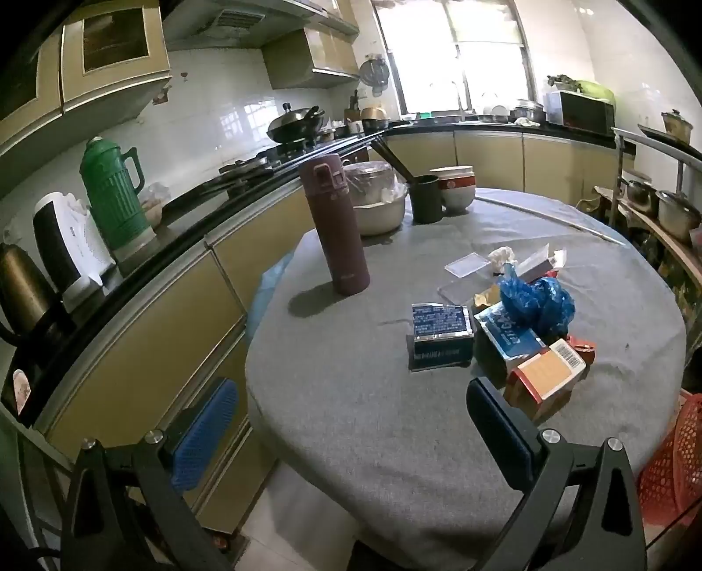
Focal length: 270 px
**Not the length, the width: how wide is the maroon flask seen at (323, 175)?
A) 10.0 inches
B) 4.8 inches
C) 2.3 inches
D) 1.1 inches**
C

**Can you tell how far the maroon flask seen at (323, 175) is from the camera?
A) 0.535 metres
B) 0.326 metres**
B

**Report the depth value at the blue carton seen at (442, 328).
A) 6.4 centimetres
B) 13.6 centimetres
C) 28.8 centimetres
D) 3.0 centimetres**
C

